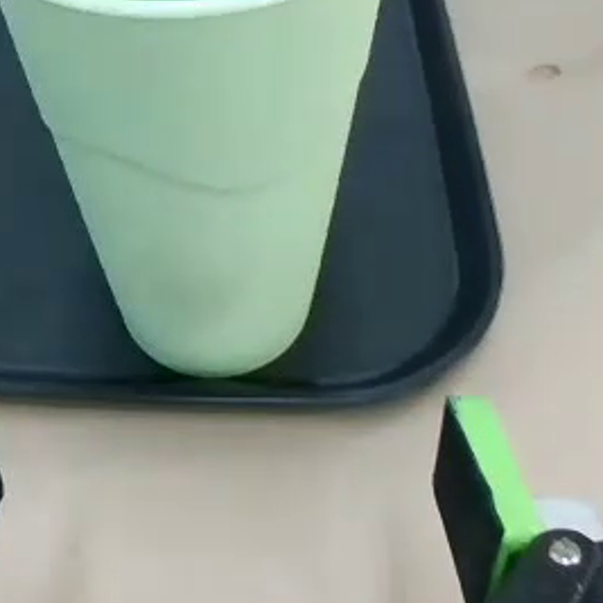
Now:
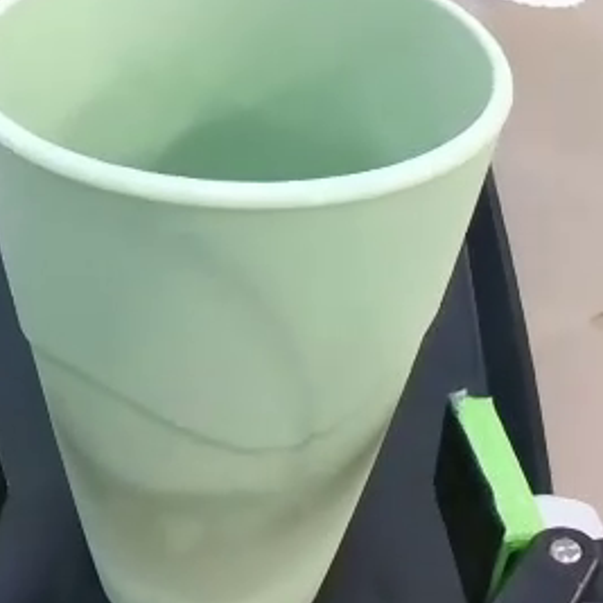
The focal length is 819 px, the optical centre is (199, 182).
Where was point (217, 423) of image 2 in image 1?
[206, 174]
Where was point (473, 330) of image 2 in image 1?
[421, 92]
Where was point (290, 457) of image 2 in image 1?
[263, 196]
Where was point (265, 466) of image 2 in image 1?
[245, 205]
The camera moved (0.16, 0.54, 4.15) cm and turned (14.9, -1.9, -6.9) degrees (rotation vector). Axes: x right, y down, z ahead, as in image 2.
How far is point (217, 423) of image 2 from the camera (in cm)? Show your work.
In image 1: (206, 174)
Lens distortion: too large to triangulate
Depth by eye ≈ 12.0 cm
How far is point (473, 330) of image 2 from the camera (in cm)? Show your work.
In image 1: (421, 92)
Lens distortion: too large to triangulate
Depth by eye ≈ 29.0 cm
